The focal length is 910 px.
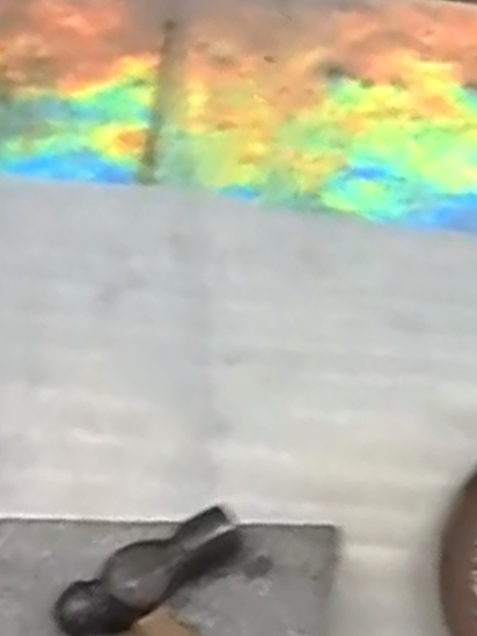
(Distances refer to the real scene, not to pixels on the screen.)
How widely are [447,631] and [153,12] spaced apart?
0.34 m

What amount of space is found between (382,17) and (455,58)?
49 millimetres

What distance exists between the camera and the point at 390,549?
373 millimetres

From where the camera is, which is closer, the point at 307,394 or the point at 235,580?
the point at 235,580

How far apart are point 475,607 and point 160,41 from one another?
1.045 ft

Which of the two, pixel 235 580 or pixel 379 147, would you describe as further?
pixel 379 147

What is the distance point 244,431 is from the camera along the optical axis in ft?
1.30

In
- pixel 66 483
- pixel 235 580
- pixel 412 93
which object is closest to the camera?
pixel 235 580

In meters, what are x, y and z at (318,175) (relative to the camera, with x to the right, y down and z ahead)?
(0.040, -0.071, 0.452)

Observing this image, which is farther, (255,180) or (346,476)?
(255,180)

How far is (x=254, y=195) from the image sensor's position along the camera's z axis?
445mm

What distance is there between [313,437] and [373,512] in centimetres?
4.1

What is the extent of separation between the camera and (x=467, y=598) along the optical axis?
0.37m

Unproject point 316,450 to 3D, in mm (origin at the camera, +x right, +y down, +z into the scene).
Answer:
(34, 57, 390)

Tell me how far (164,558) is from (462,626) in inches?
5.38

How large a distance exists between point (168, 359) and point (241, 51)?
0.18 meters

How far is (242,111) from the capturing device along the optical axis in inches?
18.40

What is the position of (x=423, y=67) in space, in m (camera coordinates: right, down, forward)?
(0.097, -0.132, 0.477)

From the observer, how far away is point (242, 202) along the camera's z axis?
1.451 ft

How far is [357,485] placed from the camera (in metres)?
0.38

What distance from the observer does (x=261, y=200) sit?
0.44 m

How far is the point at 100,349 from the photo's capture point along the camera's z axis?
16.04 inches

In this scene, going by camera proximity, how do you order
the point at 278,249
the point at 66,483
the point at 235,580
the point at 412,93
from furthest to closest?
1. the point at 412,93
2. the point at 278,249
3. the point at 66,483
4. the point at 235,580
